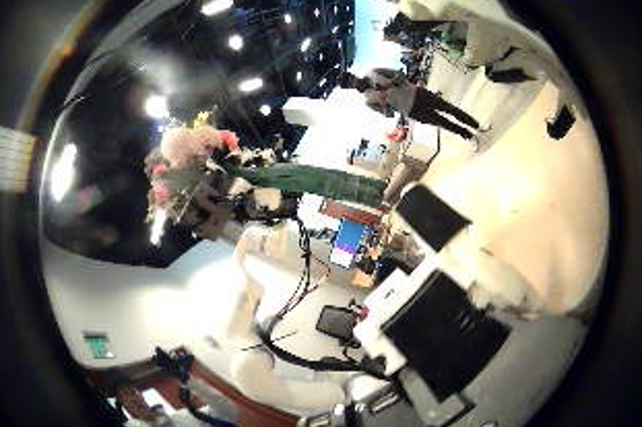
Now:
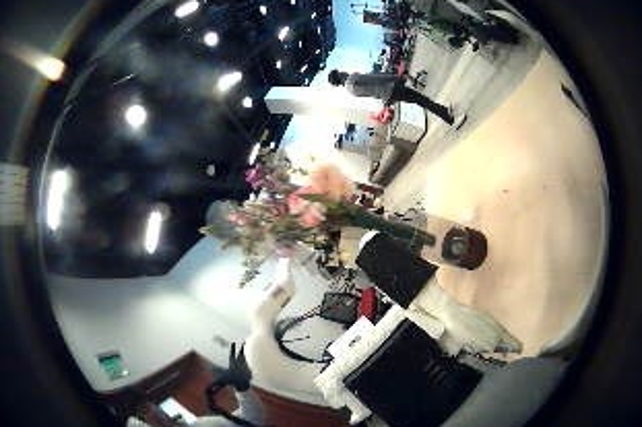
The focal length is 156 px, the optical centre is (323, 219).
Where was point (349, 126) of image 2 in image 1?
[362, 143]
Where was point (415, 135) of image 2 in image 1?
[428, 155]
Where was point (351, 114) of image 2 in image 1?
[366, 130]
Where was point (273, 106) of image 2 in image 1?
[290, 116]
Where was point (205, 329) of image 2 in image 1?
[196, 327]
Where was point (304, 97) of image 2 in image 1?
[321, 110]
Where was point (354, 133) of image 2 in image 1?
[366, 149]
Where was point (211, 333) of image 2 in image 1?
[202, 332]
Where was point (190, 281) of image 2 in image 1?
[190, 278]
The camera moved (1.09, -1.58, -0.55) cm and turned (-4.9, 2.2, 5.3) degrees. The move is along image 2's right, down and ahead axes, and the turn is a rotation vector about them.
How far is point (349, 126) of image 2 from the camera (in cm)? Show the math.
Same point in image 1: (362, 143)
Lens distortion: too large to triangulate
Depth by eye ≈ 391.8 cm
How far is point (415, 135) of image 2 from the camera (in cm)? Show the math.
Same point in image 1: (428, 155)
Lens distortion: too large to triangulate
Depth by eye ≈ 225.4 cm
